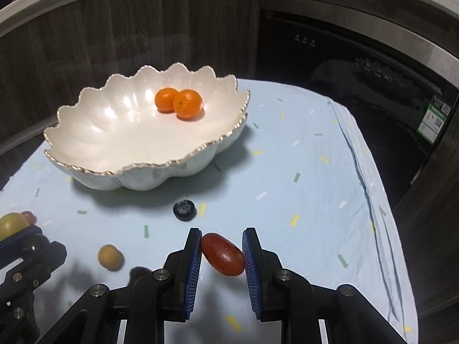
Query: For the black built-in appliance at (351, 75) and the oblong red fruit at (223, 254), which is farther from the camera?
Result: The black built-in appliance
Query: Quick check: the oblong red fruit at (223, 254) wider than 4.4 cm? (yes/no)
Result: No
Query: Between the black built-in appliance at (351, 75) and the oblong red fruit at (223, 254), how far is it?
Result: Around 18.6 in
